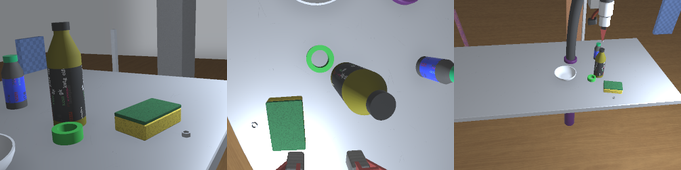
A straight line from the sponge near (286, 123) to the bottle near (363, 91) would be 18 cm long.
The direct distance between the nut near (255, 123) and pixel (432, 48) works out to 41 cm.
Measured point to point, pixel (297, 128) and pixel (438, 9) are 40 cm apart.
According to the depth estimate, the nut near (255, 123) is 35 cm from the camera.
